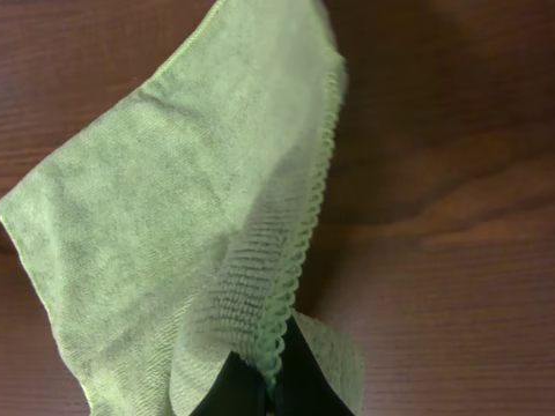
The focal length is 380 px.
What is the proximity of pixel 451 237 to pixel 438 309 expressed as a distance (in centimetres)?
4.0

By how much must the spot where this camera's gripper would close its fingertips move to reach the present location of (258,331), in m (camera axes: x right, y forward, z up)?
(0.000, -0.013, 0.008)

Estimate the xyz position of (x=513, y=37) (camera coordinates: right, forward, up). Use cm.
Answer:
(13.2, 21.2, 9.5)

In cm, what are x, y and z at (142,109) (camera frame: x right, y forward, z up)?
(-9.2, 25.2, 6.8)

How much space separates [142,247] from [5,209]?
11.9cm

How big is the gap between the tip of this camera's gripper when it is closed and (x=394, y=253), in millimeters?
141

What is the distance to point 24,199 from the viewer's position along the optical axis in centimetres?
26.7

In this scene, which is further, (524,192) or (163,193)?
(163,193)

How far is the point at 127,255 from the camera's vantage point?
0.812 feet

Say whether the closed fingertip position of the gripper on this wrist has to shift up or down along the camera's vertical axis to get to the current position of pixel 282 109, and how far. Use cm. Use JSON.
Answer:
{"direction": "up", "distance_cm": 9.5}

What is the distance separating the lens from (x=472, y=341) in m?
0.206

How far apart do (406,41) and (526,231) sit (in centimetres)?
12.7

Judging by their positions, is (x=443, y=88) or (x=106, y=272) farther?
(x=106, y=272)

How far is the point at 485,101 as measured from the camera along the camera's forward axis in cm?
21.3

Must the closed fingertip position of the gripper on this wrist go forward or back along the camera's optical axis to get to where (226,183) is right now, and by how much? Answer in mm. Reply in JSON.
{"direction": "forward", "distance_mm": 142}

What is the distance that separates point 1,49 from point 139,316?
237 mm

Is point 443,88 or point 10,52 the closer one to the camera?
point 443,88

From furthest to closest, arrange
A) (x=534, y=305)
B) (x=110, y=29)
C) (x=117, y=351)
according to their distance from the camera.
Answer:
(x=110, y=29) → (x=117, y=351) → (x=534, y=305)

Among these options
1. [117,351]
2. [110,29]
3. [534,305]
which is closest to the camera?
[534,305]

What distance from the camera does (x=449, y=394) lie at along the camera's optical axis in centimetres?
20.6

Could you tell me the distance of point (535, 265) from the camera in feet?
0.664

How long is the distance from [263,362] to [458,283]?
173mm

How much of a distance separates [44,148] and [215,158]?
136mm

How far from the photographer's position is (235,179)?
0.236 meters

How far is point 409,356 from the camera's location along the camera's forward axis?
0.211 metres

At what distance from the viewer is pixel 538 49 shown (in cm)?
20.9

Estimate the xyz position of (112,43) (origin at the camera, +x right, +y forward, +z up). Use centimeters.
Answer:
(-11.9, 26.4, 11.9)
